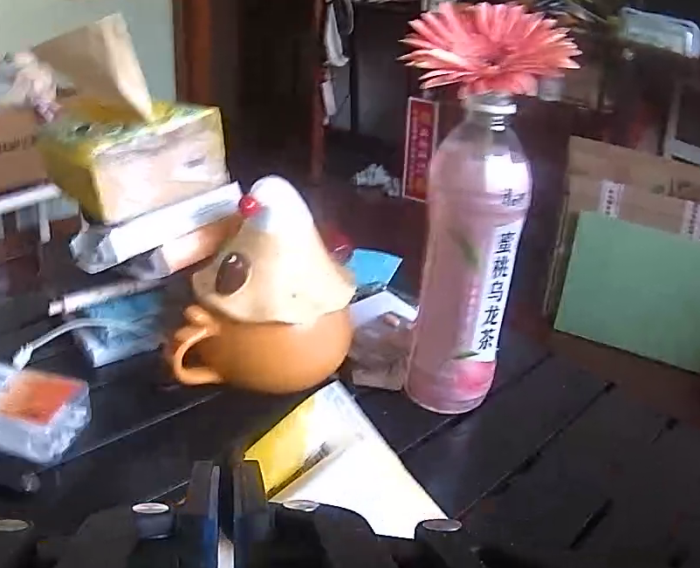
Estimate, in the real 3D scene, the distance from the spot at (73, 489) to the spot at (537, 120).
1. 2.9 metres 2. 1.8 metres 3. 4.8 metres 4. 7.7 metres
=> 2
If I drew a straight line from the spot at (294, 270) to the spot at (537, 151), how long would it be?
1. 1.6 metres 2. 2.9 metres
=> 1
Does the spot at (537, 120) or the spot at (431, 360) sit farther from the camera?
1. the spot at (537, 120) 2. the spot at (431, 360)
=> 1
